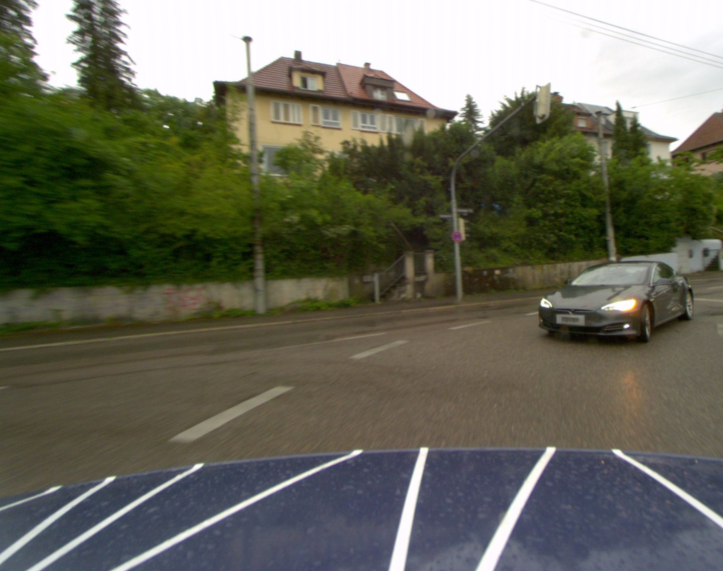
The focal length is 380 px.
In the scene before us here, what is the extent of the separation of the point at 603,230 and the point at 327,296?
15.4 metres

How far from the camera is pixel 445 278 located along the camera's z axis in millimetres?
16253

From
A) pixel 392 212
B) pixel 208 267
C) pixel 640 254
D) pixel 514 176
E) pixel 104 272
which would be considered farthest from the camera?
pixel 640 254

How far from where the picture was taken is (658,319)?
250 inches

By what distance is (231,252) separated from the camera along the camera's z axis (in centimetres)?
1305

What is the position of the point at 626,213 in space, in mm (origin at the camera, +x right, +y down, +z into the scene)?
(14173, -3808, 17668)

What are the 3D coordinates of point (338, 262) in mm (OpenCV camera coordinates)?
(-678, -879, 14199)

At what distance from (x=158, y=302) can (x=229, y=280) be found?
2.01 m

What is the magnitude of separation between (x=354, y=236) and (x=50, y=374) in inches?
379

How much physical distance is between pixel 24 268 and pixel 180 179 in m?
4.52

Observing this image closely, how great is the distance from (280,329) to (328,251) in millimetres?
3839

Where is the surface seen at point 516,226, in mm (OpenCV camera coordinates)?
(7786, -2926, 17372)

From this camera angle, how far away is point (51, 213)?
10.6 m

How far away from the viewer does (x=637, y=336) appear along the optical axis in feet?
19.4

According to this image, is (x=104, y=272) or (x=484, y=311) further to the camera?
(x=484, y=311)

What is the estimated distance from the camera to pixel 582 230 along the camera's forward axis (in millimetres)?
17843

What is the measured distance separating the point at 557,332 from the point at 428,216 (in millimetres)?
10501

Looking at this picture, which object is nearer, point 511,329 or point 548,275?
point 511,329

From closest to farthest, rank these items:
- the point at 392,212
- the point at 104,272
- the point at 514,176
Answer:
1. the point at 104,272
2. the point at 392,212
3. the point at 514,176

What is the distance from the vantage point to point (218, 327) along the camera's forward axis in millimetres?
11760

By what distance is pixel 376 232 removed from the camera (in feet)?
47.0

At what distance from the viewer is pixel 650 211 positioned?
61.9 ft

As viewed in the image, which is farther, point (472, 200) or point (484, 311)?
point (472, 200)
